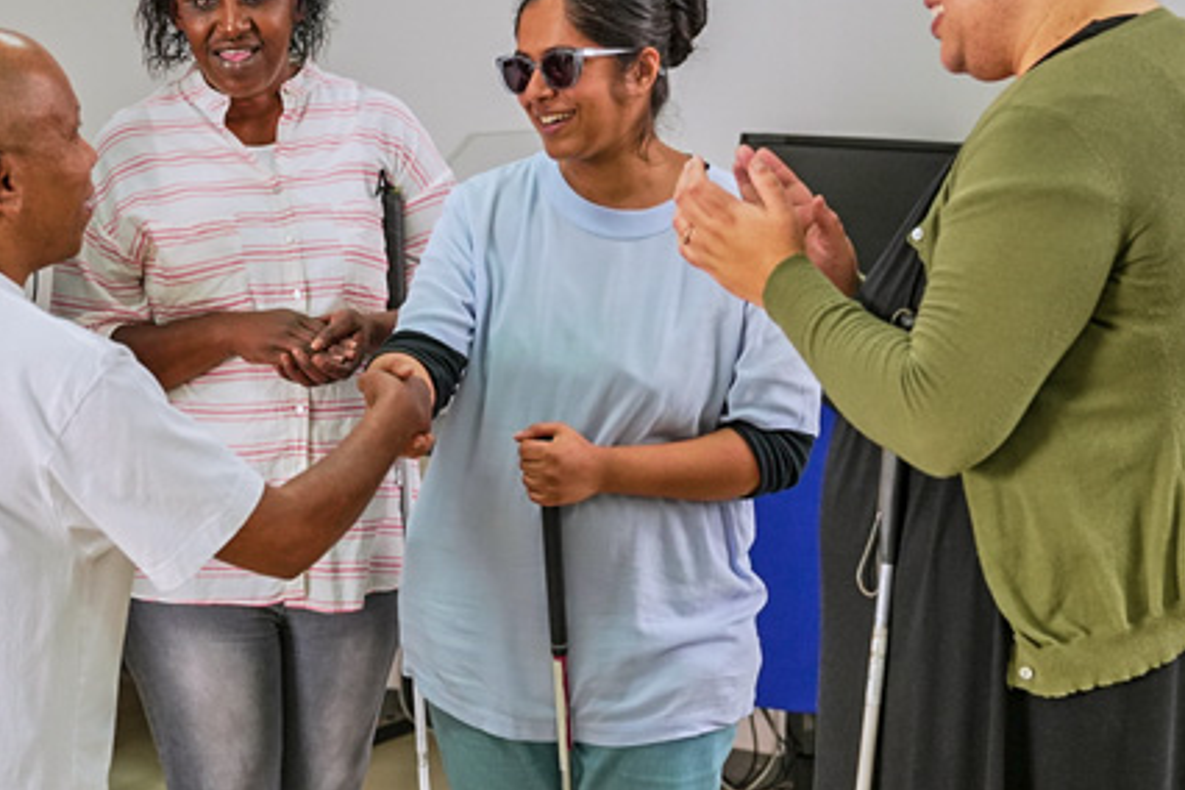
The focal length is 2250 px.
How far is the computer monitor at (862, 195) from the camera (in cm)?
403.9
